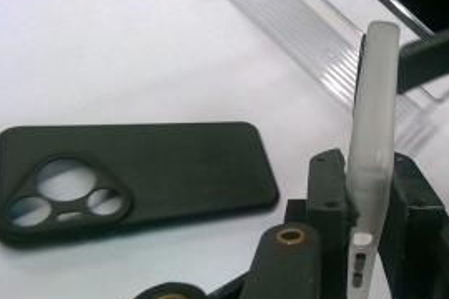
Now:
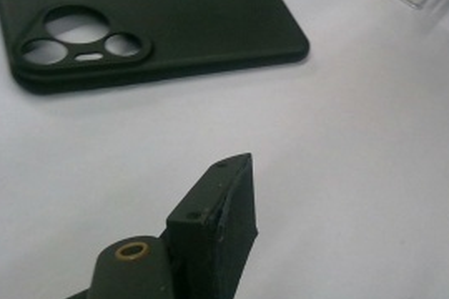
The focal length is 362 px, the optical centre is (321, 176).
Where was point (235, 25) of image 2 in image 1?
[213, 175]
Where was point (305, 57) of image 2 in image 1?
[273, 206]
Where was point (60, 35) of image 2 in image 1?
[48, 185]
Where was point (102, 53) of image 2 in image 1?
[83, 212]
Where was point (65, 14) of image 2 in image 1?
[57, 163]
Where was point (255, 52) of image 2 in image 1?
[226, 205]
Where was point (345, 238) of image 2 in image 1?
out of view
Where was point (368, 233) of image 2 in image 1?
out of view
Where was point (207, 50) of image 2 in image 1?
[181, 204]
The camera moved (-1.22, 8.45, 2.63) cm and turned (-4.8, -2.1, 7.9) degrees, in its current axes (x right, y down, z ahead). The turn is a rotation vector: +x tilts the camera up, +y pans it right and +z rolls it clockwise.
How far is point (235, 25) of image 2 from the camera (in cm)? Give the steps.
Same point in image 1: (213, 175)
Lens distortion: small
Corrected for the turn = (213, 175) rotated by (4.8, 2.1, -7.9) degrees = (226, 159)
Shift in y = 159 − 25 = 134 px
Pixels from centre = 159 − 176 = -17 px
Depth = (focal length × move down − pixels from centre × move ahead) / shift = (362 × 8.45 − (-17) × 2.63) / 134 = (3058.9 − (-44.71)) / 134 = 3103.61 / 134 = 23.2 cm
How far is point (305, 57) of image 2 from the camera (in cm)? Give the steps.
Same point in image 1: (273, 206)
Lens distortion: small
Corrected for the turn = (273, 206) rotated by (4.8, 2.1, -7.9) degrees = (289, 181)
Shift in y = 181 − 57 = 124 px
Pixels from centre = 181 − 176 = 5 px
Depth = (focal length × move down − pixels from centre × move ahead) / shift = (362 × 8.45 − 5 × 2.63) / 124 = (3058.9 − 13.15) / 124 = 3045.75 / 124 = 24.6 cm
